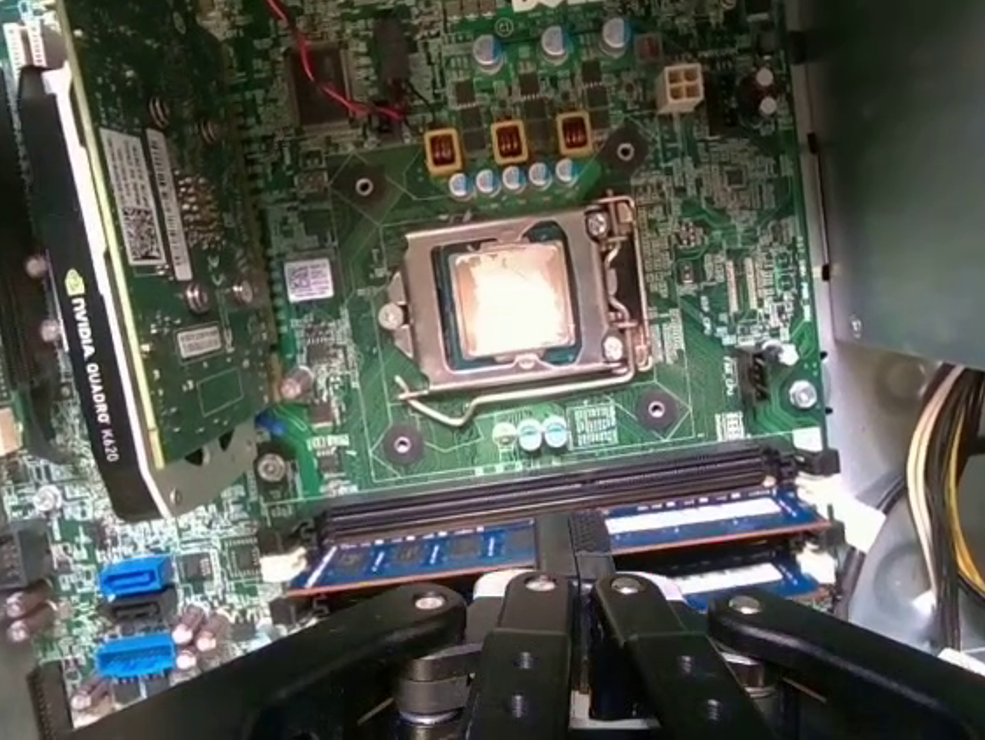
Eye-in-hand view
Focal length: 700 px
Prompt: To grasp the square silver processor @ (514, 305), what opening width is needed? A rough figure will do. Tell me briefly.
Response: roughly 32 mm

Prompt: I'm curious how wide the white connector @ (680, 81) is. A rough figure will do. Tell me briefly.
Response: It's about 13 mm across.

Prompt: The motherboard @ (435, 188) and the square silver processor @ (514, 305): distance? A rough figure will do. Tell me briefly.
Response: The distance is about 40 mm.

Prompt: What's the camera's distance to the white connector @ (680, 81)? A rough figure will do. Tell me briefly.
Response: Roughly 185 mm.

